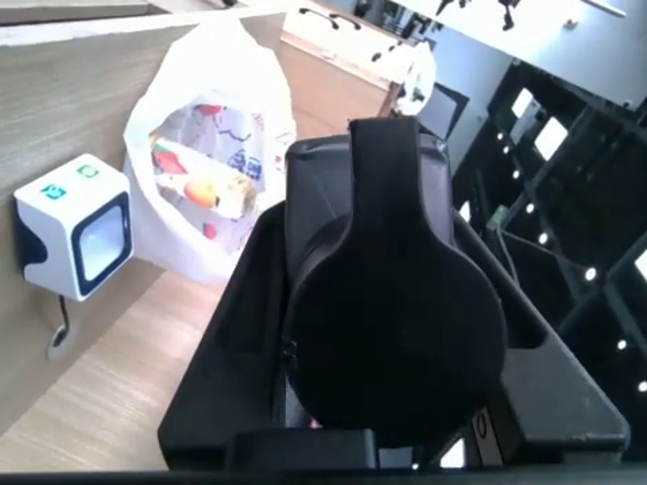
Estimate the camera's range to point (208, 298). 33.5 inches
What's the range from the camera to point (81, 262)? 16.2 inches
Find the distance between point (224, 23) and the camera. 20.2 inches
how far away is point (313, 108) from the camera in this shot 38.0 inches
